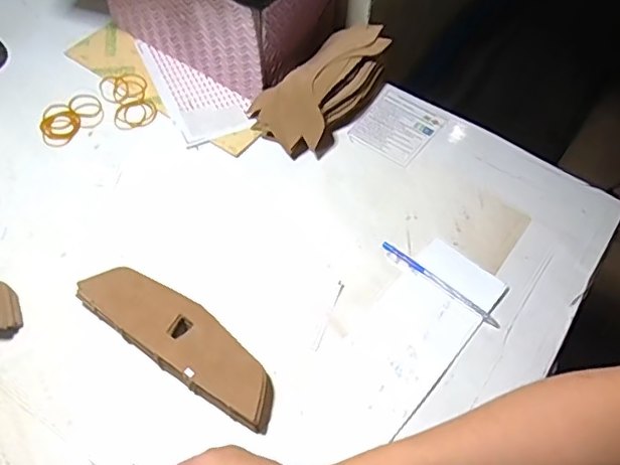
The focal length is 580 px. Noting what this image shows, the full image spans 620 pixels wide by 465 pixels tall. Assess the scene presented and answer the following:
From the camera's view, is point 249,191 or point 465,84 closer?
point 249,191

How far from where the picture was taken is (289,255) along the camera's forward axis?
0.64 metres

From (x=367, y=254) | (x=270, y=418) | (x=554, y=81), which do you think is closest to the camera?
(x=270, y=418)

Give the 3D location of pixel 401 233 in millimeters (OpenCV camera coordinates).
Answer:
(101, 1, 639)

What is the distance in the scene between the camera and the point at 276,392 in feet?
1.82

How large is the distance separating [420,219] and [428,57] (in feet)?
3.95

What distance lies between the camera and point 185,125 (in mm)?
718

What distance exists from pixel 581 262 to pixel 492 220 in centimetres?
10.3

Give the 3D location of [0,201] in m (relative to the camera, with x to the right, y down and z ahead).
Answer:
(-0.345, -0.034, 0.644)

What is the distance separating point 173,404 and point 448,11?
134.5 cm

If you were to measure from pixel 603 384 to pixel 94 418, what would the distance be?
41.7cm

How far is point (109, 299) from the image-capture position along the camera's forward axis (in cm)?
54.7

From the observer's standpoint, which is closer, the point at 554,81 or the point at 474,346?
the point at 474,346

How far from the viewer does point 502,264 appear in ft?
2.05

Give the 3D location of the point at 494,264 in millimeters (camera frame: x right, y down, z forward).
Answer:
(200, 34, 626)

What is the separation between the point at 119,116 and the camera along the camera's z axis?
0.72 metres

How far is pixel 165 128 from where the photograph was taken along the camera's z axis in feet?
2.35

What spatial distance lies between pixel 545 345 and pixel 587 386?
0.716 feet

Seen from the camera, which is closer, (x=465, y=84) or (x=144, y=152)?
(x=144, y=152)

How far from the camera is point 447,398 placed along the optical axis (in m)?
0.55

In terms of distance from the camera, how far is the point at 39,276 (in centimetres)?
59.5

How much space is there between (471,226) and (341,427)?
0.27 m

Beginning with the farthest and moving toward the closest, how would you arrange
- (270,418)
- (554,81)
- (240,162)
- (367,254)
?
(554,81)
(240,162)
(367,254)
(270,418)
